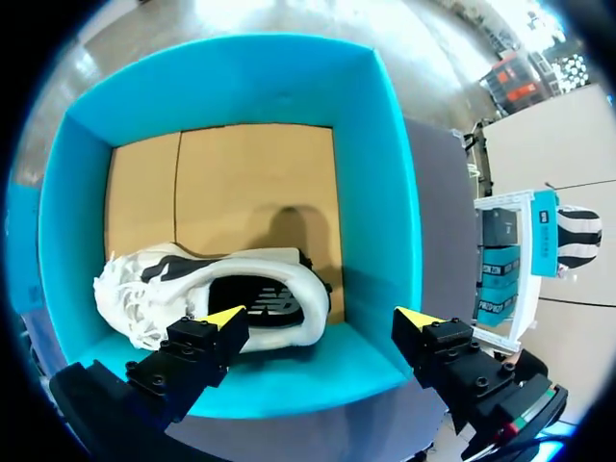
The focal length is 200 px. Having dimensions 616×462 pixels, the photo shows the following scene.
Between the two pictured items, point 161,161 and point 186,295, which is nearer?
point 186,295

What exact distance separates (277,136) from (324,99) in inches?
3.04

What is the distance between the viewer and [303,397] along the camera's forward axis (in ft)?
0.381

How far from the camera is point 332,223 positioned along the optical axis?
0.252 m

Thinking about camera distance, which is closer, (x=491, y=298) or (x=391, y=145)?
(x=391, y=145)

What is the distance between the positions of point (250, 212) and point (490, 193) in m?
2.140

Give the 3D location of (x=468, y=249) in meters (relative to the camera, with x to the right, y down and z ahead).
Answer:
(0.293, 0.026, 0.328)

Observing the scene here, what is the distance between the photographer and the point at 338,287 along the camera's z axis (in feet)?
0.828

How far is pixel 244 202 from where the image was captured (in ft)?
0.737

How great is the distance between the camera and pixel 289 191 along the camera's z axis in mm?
238

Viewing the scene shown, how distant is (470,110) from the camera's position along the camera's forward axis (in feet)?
5.119

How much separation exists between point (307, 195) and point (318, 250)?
68 millimetres

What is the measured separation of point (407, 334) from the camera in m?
0.091

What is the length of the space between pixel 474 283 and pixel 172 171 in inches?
22.12

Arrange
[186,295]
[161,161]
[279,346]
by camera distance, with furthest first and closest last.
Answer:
[161,161], [279,346], [186,295]

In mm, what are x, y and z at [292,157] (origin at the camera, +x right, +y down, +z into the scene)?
(-37, -99, 239)

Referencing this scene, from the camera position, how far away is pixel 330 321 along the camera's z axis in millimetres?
248

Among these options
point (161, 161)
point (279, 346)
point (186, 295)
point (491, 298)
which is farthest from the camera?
point (491, 298)

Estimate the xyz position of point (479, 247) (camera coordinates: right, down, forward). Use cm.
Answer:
(92.1, 6.5, 91.7)

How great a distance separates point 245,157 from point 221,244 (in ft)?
0.361

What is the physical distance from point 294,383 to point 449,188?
38.2 cm

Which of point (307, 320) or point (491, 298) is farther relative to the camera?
point (491, 298)

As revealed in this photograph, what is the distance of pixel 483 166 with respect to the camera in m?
1.503
